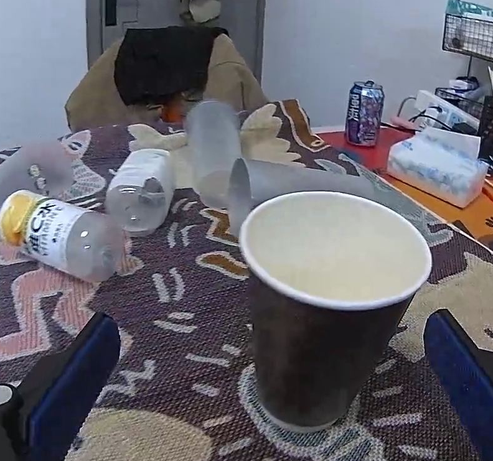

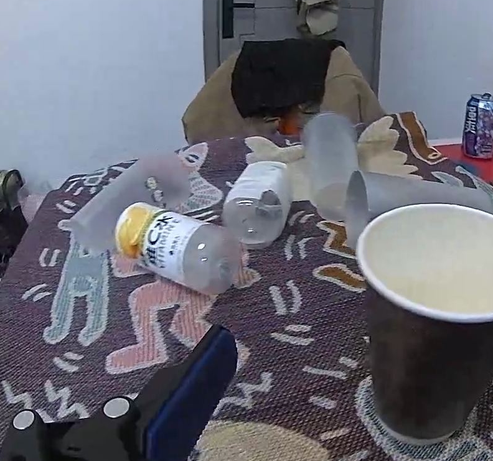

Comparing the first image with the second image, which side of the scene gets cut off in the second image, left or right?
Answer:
Right
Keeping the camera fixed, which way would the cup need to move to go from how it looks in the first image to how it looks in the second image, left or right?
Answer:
Right
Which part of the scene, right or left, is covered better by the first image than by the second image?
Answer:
Right
